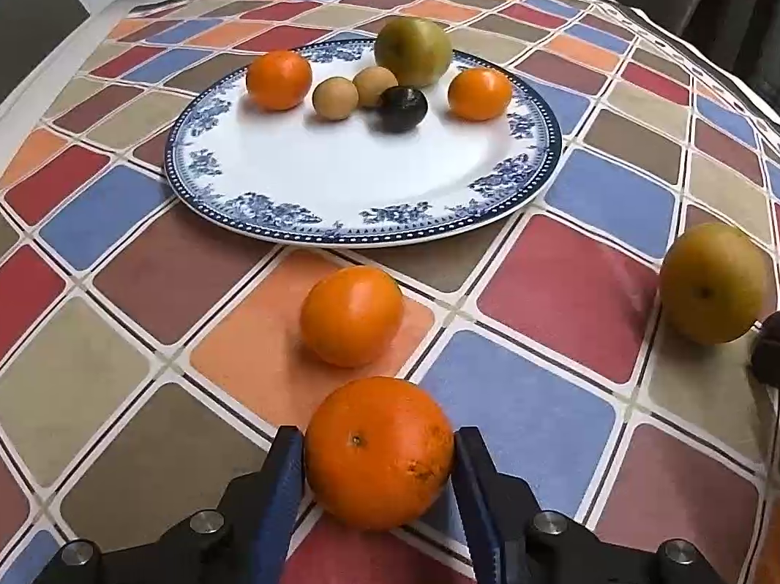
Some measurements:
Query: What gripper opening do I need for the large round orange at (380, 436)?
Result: approximately 3.8 cm
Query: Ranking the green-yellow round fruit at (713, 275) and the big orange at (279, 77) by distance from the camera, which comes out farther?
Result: the big orange
